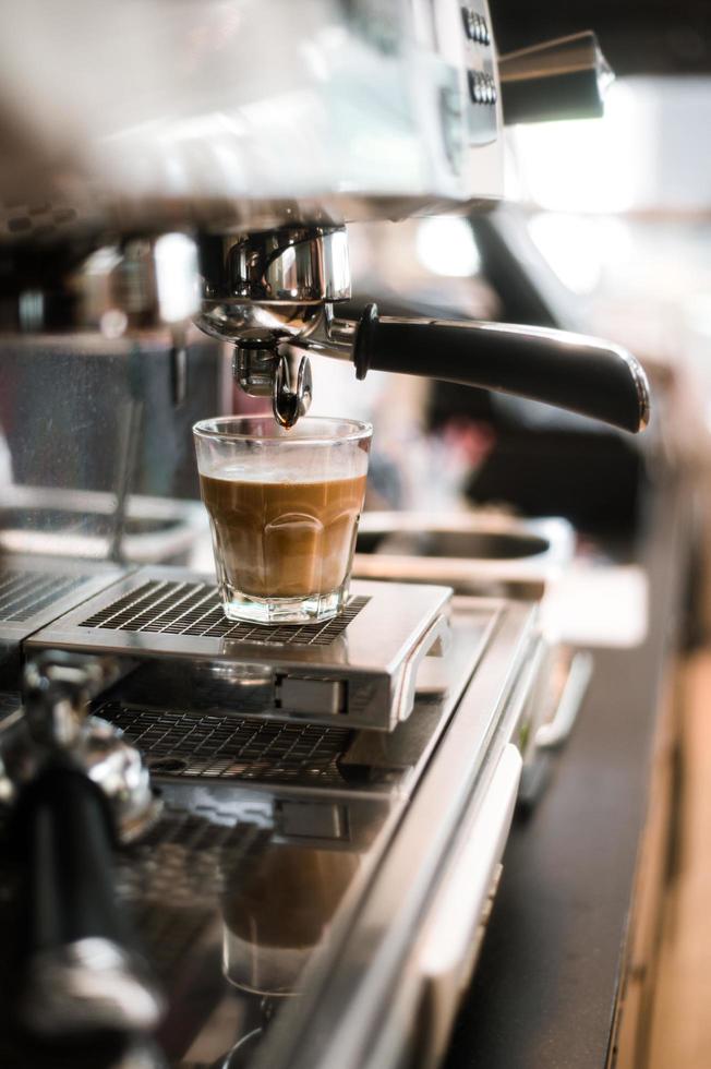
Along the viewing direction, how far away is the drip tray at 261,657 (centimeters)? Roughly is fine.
Around 74 centimeters.
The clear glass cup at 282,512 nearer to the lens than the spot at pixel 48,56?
nope
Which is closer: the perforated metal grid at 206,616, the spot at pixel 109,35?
I'd say the spot at pixel 109,35.
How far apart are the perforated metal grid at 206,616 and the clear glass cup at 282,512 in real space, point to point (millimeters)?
Straight line: 65 millimeters.
